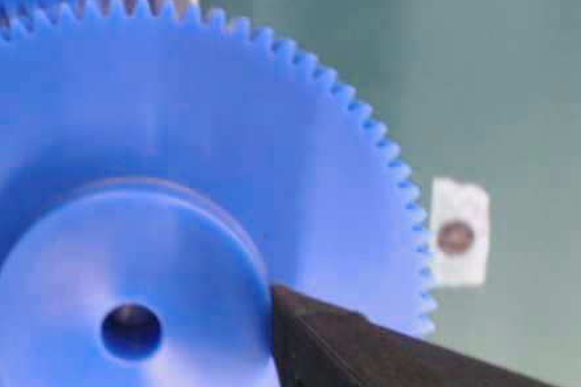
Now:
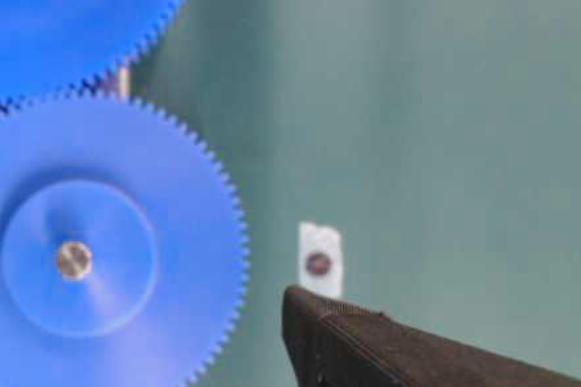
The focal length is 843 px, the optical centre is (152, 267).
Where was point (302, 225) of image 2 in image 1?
[437, 183]
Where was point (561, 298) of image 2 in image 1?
out of view
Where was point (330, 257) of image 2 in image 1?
[473, 228]
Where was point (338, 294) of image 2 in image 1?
[479, 278]
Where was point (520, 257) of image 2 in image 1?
out of view
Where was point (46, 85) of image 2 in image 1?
out of view
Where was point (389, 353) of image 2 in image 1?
on the gripper
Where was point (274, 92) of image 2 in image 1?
out of view
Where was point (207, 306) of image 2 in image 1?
hidden
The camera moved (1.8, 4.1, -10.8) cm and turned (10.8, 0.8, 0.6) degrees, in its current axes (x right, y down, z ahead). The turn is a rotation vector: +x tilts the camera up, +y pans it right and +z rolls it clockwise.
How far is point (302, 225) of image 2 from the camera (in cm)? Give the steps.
In image 1: (437, 183)
Lens distortion: small
With the camera's turn undone = (437, 183) rotated by (-10.8, -0.8, -0.6) degrees = (424, 339)
Shift in x = 424 - 302 = 122 px
Pixels from centre = 424 - 152 = 272 px
Depth = (focal length * move right - pixels from centre * move ahead) / shift = (843 * 1.8 - 272 * (-10.8)) / 122 = (1517.4 - (-2937.6)) / 122 = 4455 / 122 = 36.5 cm
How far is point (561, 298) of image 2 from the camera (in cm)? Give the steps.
In image 1: out of view, so can't triangulate
Estimated depth ~ 36.7 cm
